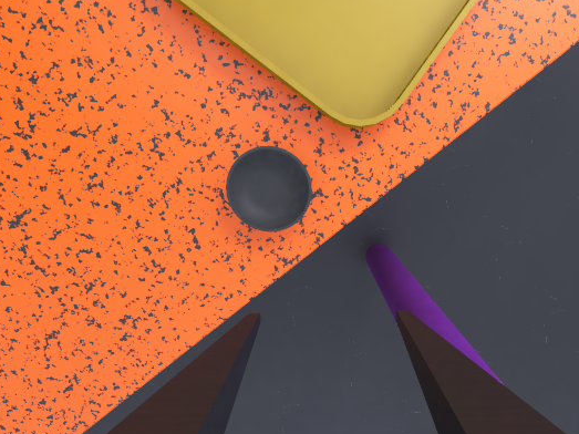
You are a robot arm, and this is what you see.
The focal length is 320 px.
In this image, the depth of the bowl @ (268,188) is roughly 36.0 centimeters.
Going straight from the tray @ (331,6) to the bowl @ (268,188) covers 19.3 centimeters.
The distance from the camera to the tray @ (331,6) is 32.6 centimeters.
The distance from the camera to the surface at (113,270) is 39.7 centimeters.
